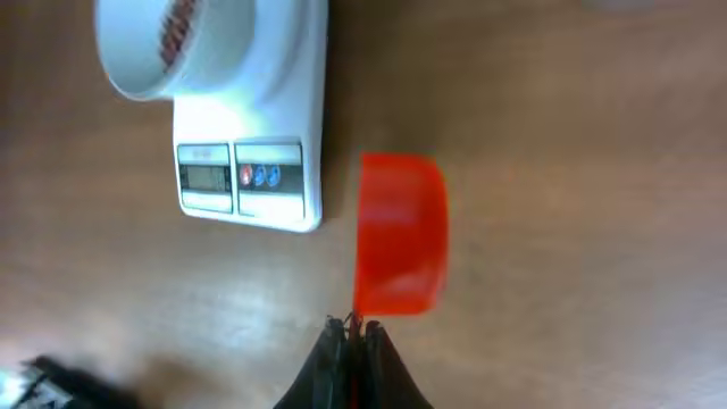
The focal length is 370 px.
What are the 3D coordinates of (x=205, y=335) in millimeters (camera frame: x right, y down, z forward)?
(-144, 123, 341)

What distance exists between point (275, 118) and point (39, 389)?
0.51m

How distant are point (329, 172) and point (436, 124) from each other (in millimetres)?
82

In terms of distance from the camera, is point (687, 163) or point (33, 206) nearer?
point (687, 163)

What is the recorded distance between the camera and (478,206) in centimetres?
20.7

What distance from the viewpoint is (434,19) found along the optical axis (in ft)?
0.72

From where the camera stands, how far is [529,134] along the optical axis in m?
0.19

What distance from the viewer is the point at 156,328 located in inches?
15.14

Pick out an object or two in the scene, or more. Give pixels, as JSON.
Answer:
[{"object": "red scoop", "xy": [400, 233]}]

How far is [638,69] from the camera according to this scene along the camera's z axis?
168mm

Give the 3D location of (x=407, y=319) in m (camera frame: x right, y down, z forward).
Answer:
(0.029, 0.073, 0.231)

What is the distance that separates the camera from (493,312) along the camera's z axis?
0.667ft

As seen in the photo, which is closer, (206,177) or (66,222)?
(206,177)

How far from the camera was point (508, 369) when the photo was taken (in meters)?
0.20

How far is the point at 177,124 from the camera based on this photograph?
318mm

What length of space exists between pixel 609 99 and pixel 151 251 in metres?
0.41

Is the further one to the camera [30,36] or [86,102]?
[30,36]

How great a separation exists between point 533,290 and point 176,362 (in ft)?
1.13
